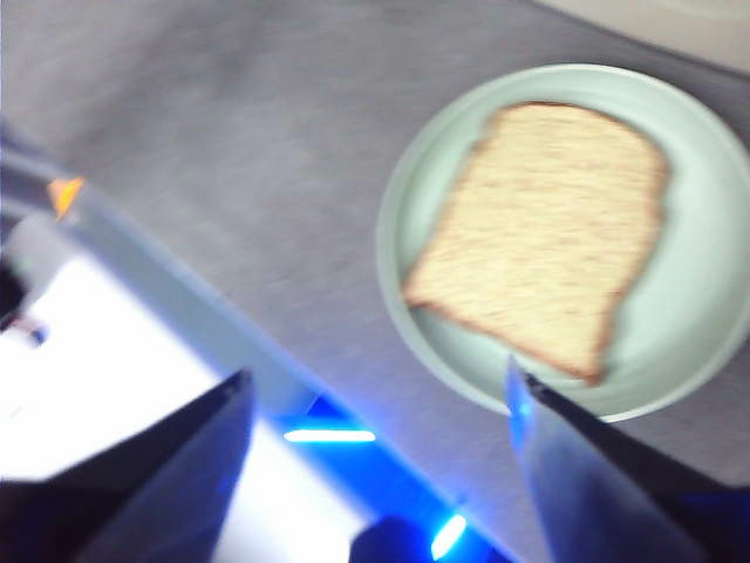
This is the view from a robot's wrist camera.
Q1. need width of the light-brown bread slice @ (545, 235)
A1. 11.2 centimetres

Q2. If you stretched a string from the light-brown bread slice @ (545, 235) straight to the mint-green plate @ (683, 319), how long would it be?
A2. 8.3 centimetres

Q3. Give me the depth of the light-brown bread slice @ (545, 235).
A3. 29.4 centimetres

